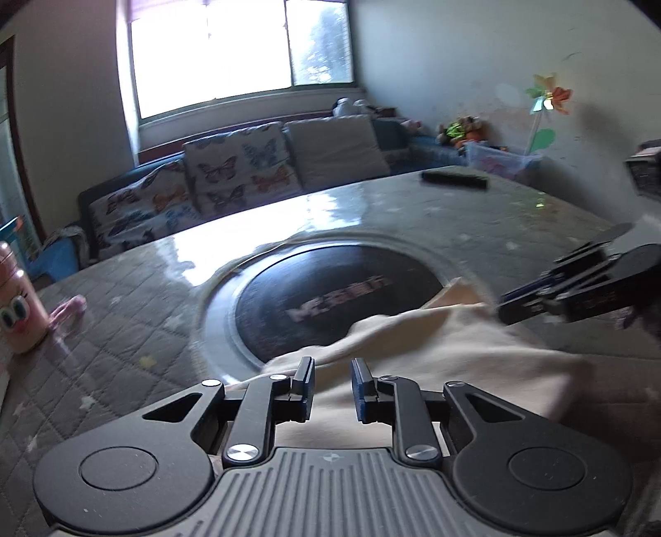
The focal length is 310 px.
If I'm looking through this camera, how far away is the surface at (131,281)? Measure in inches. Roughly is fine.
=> about 15 inches
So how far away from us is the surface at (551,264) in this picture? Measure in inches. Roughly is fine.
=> about 13 inches
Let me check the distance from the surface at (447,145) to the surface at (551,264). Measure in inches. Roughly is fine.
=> about 72 inches
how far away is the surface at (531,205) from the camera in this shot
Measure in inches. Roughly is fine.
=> about 20 inches
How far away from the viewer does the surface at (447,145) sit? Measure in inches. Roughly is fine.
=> about 71 inches
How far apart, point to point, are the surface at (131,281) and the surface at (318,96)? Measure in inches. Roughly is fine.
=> about 105 inches
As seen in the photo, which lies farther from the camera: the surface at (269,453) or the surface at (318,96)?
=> the surface at (318,96)
